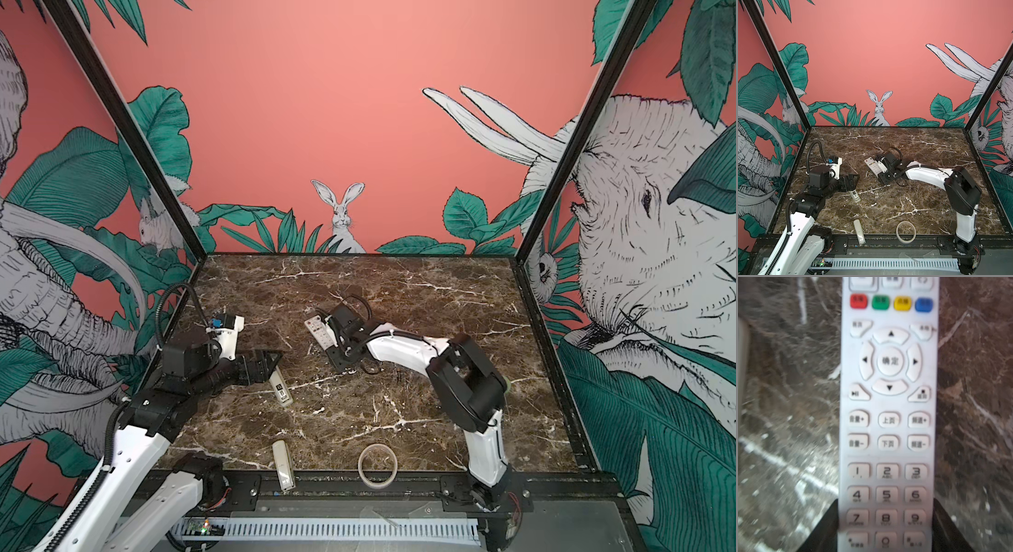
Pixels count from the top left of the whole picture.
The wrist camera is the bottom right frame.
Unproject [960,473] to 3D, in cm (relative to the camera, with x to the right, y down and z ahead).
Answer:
(7.2, 4.6, 12.5)

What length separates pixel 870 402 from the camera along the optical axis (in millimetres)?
75

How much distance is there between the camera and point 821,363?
0.148 m

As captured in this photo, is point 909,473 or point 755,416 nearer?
point 909,473

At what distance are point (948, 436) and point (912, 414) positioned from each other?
7.1 centimetres

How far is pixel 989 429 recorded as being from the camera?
122mm

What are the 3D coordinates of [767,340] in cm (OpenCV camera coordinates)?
(-10.5, -6.7, 15.8)

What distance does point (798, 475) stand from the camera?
15.0 centimetres

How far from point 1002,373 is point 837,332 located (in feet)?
0.477

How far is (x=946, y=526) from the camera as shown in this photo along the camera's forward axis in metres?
0.066

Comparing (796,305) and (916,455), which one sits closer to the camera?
(916,455)

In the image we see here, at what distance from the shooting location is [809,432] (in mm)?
149

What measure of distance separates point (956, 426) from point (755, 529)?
8.43 inches

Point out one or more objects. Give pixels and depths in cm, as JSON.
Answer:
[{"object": "remote control", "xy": [888, 419], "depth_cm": 7.4}]

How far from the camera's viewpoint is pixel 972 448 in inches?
4.87

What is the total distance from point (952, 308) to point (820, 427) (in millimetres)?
151

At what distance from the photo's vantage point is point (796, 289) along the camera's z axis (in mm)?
154
